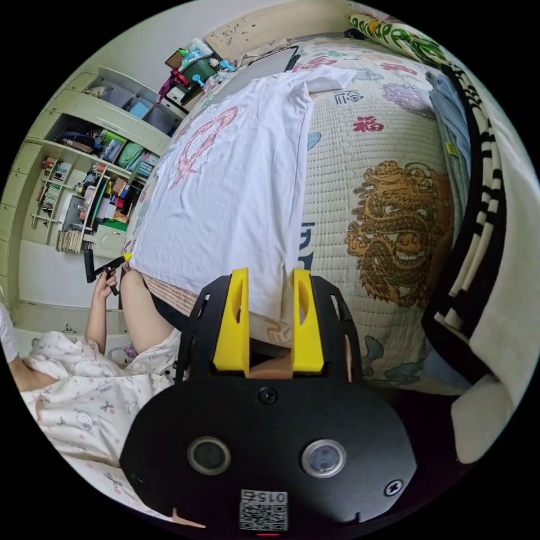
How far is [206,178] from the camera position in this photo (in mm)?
419

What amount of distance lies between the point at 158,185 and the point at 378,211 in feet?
3.42

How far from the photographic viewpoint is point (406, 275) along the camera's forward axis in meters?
0.19

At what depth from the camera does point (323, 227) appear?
270 millimetres

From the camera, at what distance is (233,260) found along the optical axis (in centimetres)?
32.8

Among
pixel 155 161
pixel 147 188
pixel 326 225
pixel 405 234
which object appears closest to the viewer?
pixel 405 234

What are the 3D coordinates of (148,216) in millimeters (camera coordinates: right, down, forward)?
(-669, -332, 685)

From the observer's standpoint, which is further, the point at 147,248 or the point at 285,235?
the point at 147,248

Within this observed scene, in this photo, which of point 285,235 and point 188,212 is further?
point 188,212

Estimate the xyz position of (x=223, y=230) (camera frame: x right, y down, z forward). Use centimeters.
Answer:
(-10.9, -10.8, 35.0)

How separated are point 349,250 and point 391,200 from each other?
0.388ft

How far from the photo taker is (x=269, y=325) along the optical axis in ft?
1.00

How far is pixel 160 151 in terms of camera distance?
2403mm

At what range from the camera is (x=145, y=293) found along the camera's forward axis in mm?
681

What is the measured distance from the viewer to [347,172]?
245mm

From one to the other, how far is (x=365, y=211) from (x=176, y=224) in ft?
1.79

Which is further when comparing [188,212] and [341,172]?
[188,212]

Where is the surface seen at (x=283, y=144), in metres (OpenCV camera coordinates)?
(0.033, -0.318, 0.305)

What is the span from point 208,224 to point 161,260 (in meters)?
0.28

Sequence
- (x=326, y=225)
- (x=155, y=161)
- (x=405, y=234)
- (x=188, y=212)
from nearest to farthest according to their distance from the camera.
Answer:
(x=405, y=234) < (x=326, y=225) < (x=188, y=212) < (x=155, y=161)

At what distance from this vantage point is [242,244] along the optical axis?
324 mm

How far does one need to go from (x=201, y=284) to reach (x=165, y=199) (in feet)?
1.67

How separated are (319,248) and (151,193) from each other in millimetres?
1180
